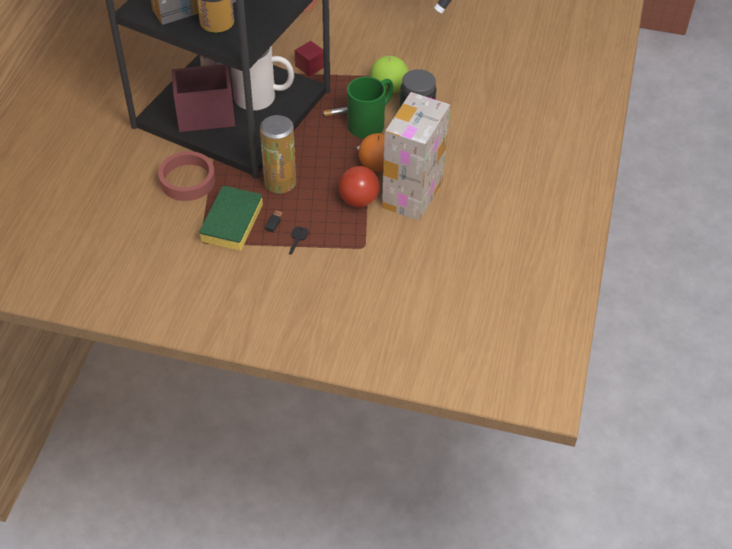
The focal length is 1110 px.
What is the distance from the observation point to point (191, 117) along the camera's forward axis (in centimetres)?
189.8

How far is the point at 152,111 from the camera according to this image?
1.949 m

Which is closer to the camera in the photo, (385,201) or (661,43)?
(385,201)

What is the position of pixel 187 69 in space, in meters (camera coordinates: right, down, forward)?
(-0.305, -0.349, 1.898)

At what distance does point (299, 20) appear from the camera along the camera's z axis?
7.019ft

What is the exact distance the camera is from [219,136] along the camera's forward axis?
191.2 cm

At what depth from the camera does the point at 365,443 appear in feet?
8.017

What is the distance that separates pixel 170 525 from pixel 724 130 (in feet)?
6.061

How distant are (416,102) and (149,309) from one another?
0.522 m

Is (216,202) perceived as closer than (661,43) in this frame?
Yes

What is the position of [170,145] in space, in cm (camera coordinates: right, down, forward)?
(-33.7, -22.3, 192.1)

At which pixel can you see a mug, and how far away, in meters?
(367, 105), 1.877 meters

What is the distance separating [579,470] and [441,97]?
2.967ft

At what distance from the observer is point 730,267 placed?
2.776 m

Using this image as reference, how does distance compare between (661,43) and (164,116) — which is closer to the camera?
(164,116)

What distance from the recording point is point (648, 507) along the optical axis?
7.726 ft

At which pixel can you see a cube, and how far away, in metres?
[309, 58], 2.008 metres

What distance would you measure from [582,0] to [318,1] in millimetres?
519

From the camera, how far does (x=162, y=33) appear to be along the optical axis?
1.731m
